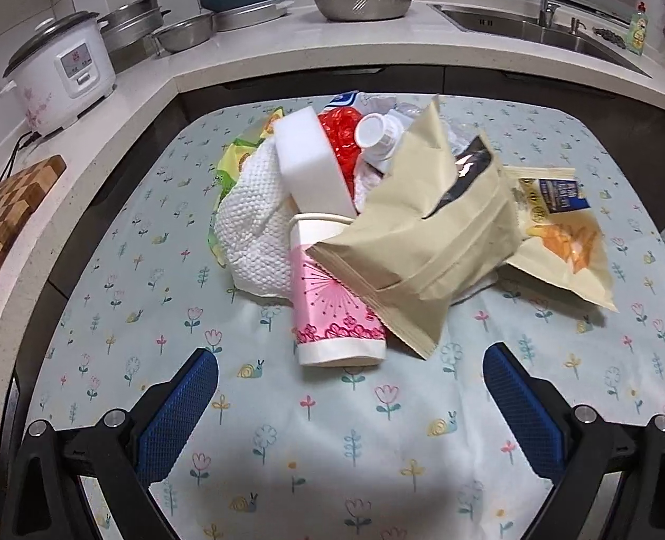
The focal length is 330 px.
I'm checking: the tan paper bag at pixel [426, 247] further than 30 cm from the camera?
No

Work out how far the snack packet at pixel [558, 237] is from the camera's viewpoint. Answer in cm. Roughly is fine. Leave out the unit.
22

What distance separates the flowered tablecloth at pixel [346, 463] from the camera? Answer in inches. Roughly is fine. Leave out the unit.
7

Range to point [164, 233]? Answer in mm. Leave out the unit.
325

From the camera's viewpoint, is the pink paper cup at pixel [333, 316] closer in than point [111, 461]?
No

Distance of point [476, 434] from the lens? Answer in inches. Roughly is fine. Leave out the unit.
7

